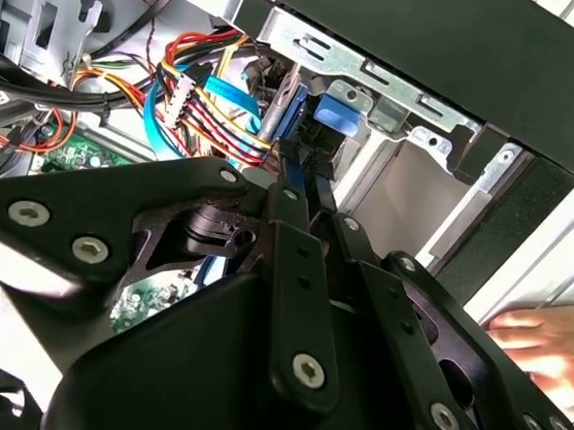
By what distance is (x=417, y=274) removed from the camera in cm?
12.0

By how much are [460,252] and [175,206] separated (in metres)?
0.12

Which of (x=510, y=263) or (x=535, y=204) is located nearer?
(x=535, y=204)

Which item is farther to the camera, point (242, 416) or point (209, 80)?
point (209, 80)

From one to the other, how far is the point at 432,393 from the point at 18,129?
0.31 meters

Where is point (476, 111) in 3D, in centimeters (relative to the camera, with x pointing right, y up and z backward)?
(6.4, 3.5, -13.8)

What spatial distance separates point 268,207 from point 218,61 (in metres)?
0.15

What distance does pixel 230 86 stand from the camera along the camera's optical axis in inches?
7.92

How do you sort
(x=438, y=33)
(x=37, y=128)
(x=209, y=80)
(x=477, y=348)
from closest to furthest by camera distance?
(x=477, y=348) < (x=438, y=33) < (x=209, y=80) < (x=37, y=128)

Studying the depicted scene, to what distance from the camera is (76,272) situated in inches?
2.50

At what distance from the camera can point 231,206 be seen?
0.374ft

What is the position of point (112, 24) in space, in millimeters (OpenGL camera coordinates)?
(-128, 140, -287)

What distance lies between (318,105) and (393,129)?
32 mm

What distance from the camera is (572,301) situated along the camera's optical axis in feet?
1.28

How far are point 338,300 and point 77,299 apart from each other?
6.0 centimetres

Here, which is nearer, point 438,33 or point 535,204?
point 438,33

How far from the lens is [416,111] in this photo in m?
0.14

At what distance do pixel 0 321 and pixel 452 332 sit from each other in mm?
97

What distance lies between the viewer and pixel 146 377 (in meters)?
0.06

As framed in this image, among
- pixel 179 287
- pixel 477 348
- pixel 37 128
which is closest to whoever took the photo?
pixel 477 348

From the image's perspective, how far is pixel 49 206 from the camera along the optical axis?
71 millimetres

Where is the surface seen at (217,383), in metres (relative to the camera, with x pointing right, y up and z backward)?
(-0.011, -0.027, -0.065)

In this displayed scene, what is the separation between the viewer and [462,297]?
0.17 meters
